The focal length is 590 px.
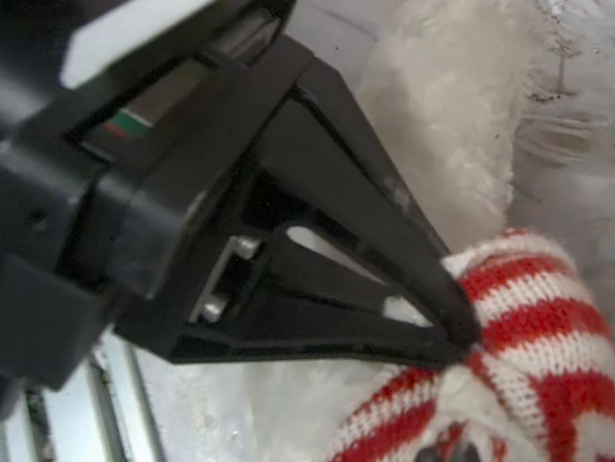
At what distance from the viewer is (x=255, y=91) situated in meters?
0.128

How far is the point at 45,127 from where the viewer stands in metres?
0.101

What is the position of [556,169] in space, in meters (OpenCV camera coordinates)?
(0.128, -0.028, 0.285)

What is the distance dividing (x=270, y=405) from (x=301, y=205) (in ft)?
0.231

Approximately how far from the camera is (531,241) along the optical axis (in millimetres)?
151

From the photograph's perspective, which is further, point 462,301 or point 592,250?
point 592,250

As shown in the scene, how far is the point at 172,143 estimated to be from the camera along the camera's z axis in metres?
0.107

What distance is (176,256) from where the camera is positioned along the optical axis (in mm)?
111

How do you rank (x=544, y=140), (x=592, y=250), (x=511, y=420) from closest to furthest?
(x=511, y=420) → (x=592, y=250) → (x=544, y=140)

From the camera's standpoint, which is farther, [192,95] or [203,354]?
[203,354]

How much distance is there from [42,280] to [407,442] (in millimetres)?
84

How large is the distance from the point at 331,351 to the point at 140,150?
76mm

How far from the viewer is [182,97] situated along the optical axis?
117 millimetres

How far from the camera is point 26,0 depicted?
127 mm

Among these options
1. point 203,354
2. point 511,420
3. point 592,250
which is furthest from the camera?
point 592,250

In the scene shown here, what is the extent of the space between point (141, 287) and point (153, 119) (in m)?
0.027

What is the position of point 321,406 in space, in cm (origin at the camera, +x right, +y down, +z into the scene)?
(0.6, 4.1, 16.5)

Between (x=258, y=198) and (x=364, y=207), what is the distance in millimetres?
23

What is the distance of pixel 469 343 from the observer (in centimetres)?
14.6

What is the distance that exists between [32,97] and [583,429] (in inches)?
5.16

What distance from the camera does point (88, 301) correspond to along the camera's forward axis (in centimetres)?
11.0

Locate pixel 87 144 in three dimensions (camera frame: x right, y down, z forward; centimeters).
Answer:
(-3.2, -1.3, 10.1)
